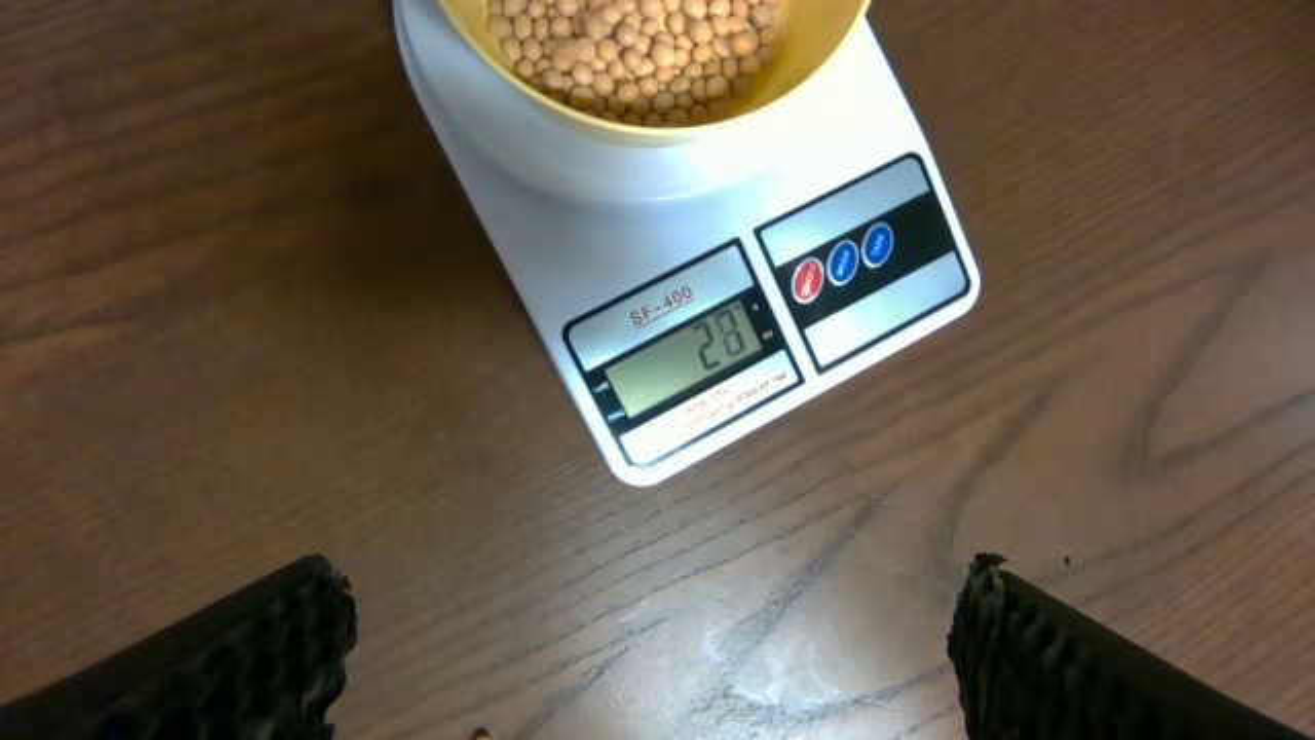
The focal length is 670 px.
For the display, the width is 0.7 in.
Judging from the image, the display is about 2.0 in long.
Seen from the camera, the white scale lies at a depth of 8.9 in.
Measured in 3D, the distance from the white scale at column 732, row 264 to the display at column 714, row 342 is 1.1 in.
